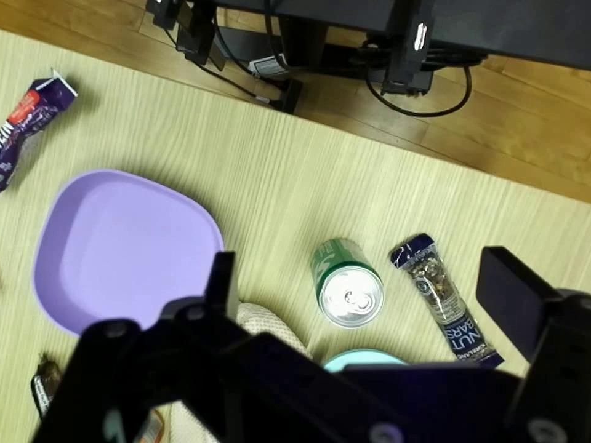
The extra depth of pixel (452, 306) over the upright green Sprite can at (347, 284) is 89 mm.
In camera coordinates, pixel (154, 107) has a depth of 450 mm.
Pixel (464, 23) sits 372 mm from the camera.
Pixel (210, 94) sits 448 mm from the camera.
Measured in 3D, the distance from pixel (210, 94) to the upright green Sprite can at (347, 284) is 234 mm.
The depth at pixel (88, 197) is 462 mm.
Pixel (352, 87) has a depth from the camera of 1138 mm.
The image puts pixel (330, 248) at a depth of 431 mm.
